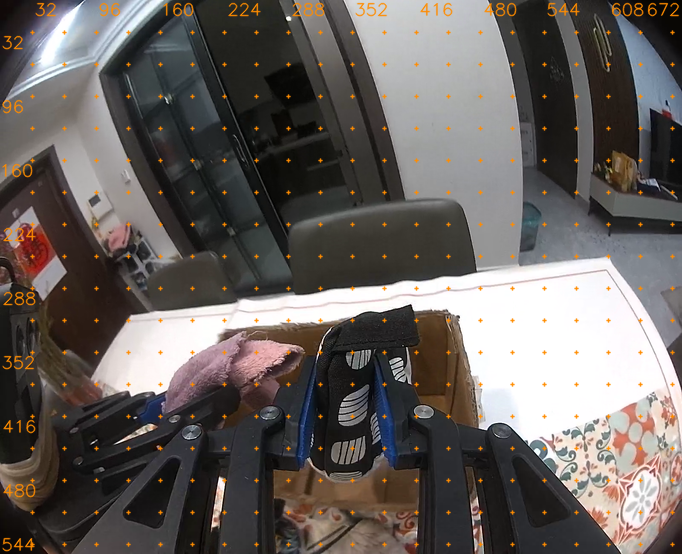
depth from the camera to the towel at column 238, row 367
Close to 14.6 cm.
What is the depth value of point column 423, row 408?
I'd say 7.9 cm.
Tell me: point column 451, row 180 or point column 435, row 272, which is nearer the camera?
point column 435, row 272
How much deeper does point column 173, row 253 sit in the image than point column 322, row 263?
Approximately 111.2 cm.
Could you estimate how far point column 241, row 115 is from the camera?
270.7 cm, roughly.
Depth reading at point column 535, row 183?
207.4 cm, roughly.
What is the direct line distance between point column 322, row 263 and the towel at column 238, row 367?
I'd say 40.3 cm.
